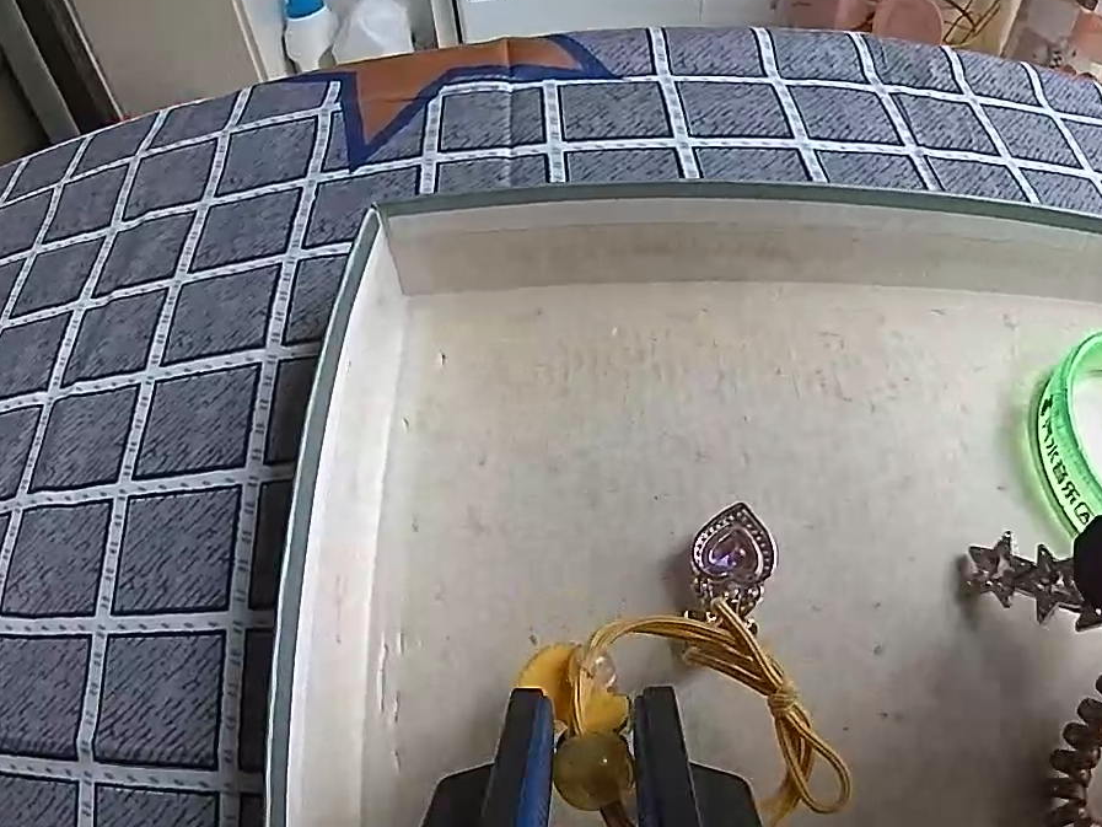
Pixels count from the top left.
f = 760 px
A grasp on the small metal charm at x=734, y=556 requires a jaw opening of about 1.8cm.
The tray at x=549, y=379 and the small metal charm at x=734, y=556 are 6.7cm apart.
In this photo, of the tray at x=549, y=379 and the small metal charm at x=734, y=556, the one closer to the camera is the small metal charm.
